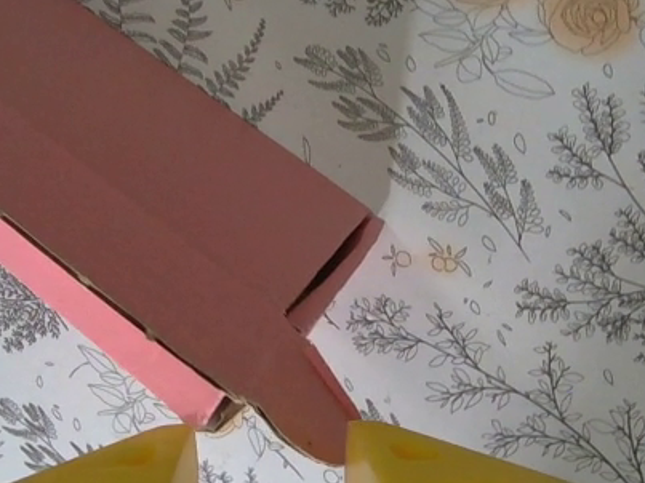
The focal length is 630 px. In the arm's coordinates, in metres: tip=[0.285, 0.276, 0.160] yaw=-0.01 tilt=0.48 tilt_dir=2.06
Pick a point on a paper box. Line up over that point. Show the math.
Paper box: at (180, 237)
Where the gripper would land: (278, 440)
Offset right in the image ≈ -0.022 m
Offset up in the image ≈ 0.031 m
Image right, in the arm's axes = (cos(yaw), sin(yaw)) = (cos(-0.01), sin(-0.01)) = (1.000, -0.010)
Image up, in the arm's axes = (-sin(yaw), cos(yaw)) = (0.010, 1.000)
Move = offset right × image right + offset up × image up = -0.022 × (1.000, -0.010) + 0.031 × (0.010, 1.000) = (-0.022, 0.031) m
Target = tip + move = (0.285, 0.276) + (-0.022, 0.031) = (0.263, 0.307) m
Length of the move = √((-0.022)² + 0.031²) = 0.038 m
Lined up before moving (within 0.02 m)? 0.038 ≥ 0.02, so no
